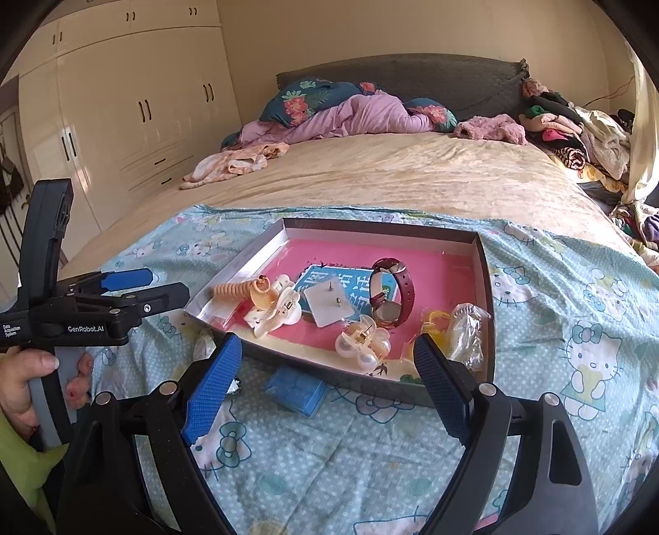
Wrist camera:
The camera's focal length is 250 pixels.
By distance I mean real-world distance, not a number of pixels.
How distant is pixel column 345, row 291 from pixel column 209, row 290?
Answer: 16.3 cm.
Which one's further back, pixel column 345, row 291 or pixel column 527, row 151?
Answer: Pixel column 527, row 151.
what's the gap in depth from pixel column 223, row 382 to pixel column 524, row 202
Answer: 33.9 cm.
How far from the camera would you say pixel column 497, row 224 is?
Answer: 35.5 cm.
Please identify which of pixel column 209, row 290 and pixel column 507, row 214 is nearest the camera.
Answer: Pixel column 209, row 290.
